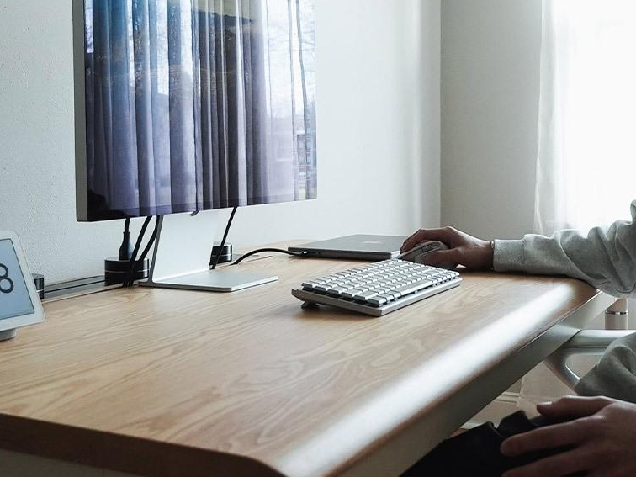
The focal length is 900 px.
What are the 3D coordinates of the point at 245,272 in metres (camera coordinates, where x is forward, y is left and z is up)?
(1.49, 0.12, -0.06)

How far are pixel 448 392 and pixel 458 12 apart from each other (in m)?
2.59

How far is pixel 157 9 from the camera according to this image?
1.24 metres

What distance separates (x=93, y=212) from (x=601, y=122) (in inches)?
86.5

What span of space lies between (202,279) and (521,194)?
6.47ft

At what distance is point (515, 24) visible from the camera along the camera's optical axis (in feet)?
10.2

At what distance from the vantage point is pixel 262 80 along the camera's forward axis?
1530mm

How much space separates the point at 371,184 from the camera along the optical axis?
9.07 feet

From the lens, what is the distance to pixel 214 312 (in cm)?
117

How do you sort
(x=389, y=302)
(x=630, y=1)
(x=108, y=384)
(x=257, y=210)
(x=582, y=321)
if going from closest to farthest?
(x=108, y=384), (x=389, y=302), (x=582, y=321), (x=257, y=210), (x=630, y=1)

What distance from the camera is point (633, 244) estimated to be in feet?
4.79

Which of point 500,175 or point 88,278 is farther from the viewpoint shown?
point 500,175

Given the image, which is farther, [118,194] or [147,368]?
[118,194]

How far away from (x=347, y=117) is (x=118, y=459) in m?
2.01

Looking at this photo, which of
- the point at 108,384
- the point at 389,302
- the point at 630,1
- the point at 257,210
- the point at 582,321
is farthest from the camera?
the point at 630,1

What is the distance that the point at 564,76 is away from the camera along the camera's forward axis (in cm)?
298

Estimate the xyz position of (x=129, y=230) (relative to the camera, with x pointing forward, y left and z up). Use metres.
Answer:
(1.51, 0.32, 0.01)

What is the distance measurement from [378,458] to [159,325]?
440mm

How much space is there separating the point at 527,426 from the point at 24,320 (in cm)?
61

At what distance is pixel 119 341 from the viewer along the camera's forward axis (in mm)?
991

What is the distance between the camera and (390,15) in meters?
2.86

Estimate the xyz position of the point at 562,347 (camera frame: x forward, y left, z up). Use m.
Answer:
(1.42, -0.39, -0.17)
